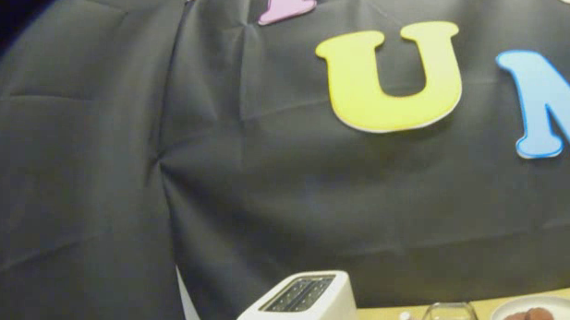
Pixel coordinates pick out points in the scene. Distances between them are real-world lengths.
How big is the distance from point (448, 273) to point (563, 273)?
0.999 ft

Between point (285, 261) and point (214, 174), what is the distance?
32.6 cm

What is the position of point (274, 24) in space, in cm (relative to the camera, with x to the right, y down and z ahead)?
(-6.8, -48.2, 83.5)

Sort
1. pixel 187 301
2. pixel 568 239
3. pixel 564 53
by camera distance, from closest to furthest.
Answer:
pixel 568 239
pixel 564 53
pixel 187 301

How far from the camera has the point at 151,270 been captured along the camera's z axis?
2.203 feet

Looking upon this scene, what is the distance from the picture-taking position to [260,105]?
77.3 centimetres

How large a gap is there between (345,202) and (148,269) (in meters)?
0.544

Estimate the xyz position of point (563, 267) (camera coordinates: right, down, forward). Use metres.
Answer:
(0.632, 0.251, 0.407)

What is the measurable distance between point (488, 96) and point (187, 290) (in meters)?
1.004

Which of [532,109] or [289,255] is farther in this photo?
[289,255]

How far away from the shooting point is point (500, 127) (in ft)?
1.711

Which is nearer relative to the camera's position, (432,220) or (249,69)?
(432,220)

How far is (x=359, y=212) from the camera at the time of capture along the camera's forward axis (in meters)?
0.636

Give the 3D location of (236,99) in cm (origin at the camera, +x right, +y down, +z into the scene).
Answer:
(-14.2, -19.6, 81.2)

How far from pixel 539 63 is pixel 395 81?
1.224 feet

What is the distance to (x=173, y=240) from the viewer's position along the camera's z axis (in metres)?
0.785

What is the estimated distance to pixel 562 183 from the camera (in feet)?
1.443

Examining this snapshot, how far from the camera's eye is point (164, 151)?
865 mm

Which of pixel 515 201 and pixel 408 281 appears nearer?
pixel 515 201

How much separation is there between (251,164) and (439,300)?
0.603 m

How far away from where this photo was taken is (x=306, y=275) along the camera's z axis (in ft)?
1.678

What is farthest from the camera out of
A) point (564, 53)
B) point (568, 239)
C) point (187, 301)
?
point (187, 301)

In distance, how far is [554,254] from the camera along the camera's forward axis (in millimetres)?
424
